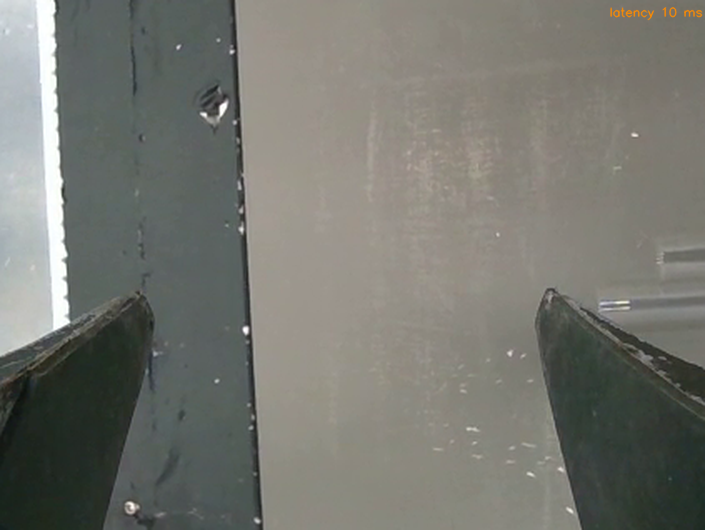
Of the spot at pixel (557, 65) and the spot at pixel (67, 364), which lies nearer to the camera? the spot at pixel (67, 364)
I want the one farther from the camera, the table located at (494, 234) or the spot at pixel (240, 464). the spot at pixel (240, 464)
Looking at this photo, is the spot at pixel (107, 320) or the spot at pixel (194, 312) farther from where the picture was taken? the spot at pixel (194, 312)
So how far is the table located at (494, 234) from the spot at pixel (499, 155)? 3.6 cm
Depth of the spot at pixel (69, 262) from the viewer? 37.8 cm
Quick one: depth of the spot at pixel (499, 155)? 29.7 cm
